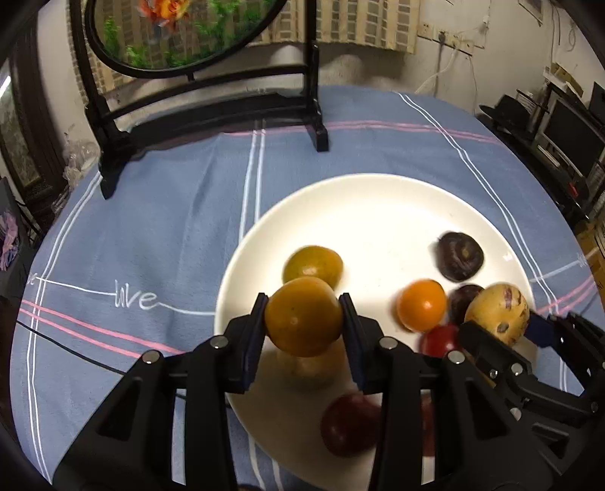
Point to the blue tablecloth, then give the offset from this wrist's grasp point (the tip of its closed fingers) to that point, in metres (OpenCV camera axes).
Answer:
[159,234], offset (-0.145, -0.040, 0.074)

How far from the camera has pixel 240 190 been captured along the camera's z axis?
0.810 ft

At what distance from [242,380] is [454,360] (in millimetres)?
74

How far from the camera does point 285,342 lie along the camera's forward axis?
0.309 feet

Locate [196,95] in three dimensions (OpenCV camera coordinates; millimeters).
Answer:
(-450, -612, 776)

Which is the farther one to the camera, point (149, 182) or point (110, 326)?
point (149, 182)

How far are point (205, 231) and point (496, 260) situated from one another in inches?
11.05

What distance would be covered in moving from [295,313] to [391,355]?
0.044m

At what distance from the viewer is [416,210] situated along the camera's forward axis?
20.1 centimetres

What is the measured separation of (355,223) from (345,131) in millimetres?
189

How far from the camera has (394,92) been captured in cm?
41.8

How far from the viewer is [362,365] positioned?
2.81 inches

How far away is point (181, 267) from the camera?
7.34 inches

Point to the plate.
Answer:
(378, 212)

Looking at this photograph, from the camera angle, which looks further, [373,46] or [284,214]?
[373,46]

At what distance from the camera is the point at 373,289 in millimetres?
169

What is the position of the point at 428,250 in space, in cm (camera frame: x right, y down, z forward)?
(11.3, 0.9, 18.6)

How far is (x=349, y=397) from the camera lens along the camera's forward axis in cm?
10.2
